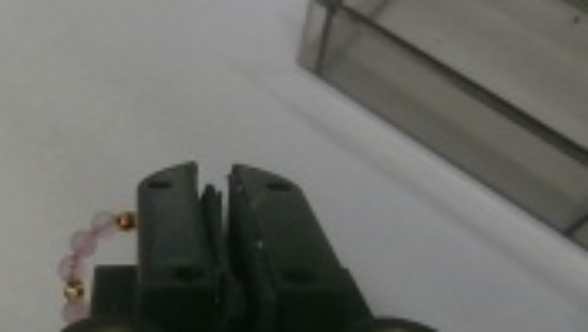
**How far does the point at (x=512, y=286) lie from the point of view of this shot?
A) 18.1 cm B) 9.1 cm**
A

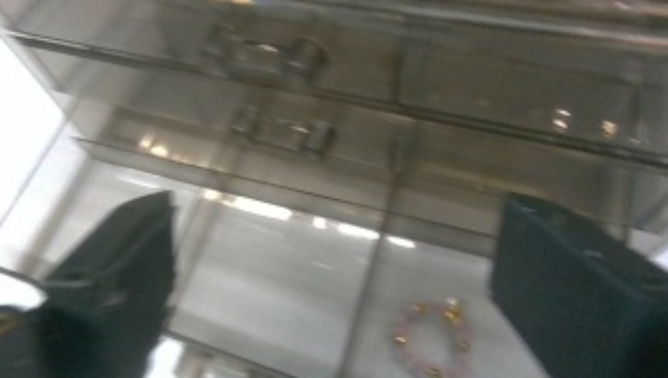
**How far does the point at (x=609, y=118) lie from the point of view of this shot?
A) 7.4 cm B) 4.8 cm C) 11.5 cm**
C

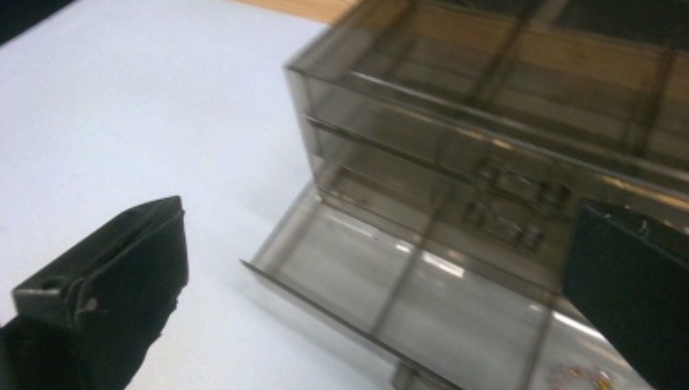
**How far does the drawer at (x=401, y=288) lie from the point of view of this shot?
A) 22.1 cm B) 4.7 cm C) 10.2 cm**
A

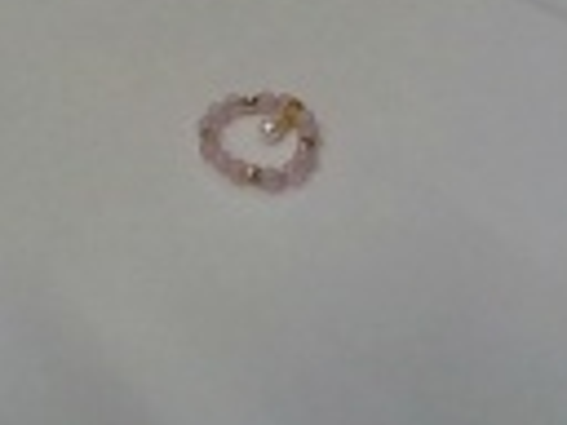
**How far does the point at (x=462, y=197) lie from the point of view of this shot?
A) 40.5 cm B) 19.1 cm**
B

